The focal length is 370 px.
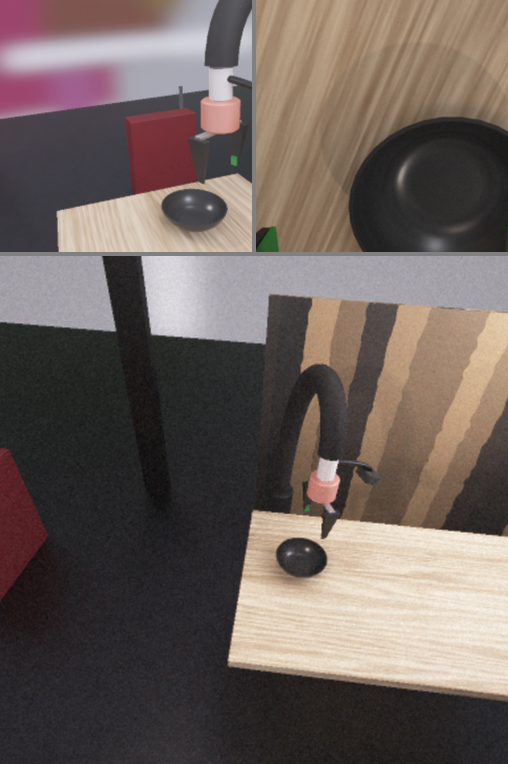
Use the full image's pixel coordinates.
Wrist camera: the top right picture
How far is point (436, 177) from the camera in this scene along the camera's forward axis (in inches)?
11.44

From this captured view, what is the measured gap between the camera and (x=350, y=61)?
0.269 meters

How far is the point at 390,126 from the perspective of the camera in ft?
0.930

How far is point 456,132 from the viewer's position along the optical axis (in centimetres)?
26.7

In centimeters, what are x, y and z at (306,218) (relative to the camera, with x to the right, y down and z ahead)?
(-6.3, 7.7, 32.1)

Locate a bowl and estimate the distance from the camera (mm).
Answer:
[448, 203], 298 mm

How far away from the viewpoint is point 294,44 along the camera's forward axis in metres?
0.269

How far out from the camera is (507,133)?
0.232m

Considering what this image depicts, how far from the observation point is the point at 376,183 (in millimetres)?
282

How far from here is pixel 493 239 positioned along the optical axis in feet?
0.951

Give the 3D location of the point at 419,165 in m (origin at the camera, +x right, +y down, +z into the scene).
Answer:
(0.029, 0.031, 0.289)
